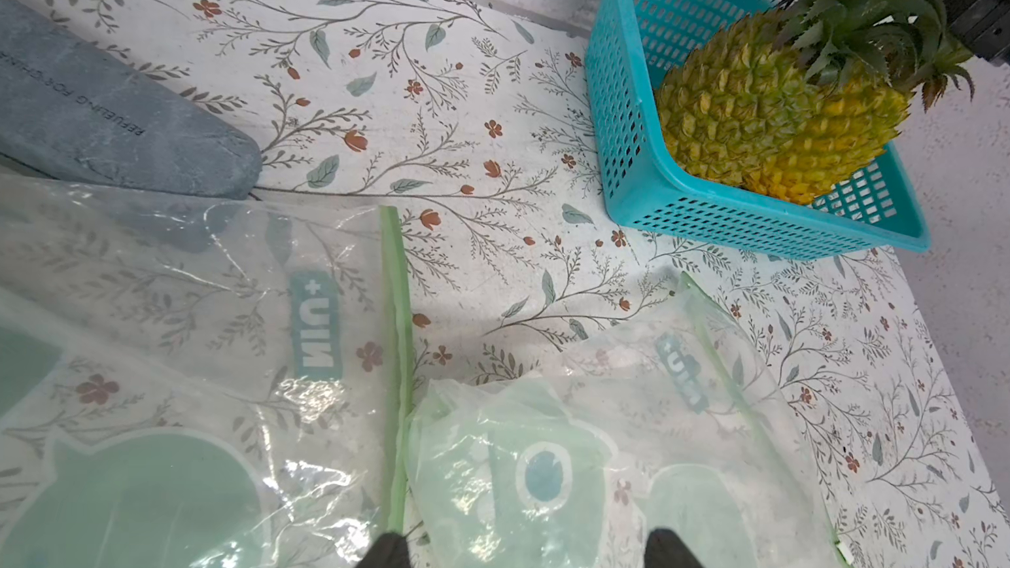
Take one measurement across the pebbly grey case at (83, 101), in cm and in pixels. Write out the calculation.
Physical size ~ 7.4 cm
Edges: (40, 176), (111, 55)
Size in pixels = sqrt((111 - 40)**2 + (176 - 55)**2) = 140 px
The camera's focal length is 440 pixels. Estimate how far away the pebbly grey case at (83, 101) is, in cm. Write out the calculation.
Depth = focal length * physical size / size in pixels = 440 * 7.4 / 140 = 23.3 cm
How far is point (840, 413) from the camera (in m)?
0.43
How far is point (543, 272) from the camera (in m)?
0.34
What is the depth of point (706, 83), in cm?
37.3
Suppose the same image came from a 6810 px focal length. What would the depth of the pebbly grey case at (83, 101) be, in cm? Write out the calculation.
Depth = focal length * physical size / size in pixels = 6810 * 7.4 / 140 = 360.0 cm
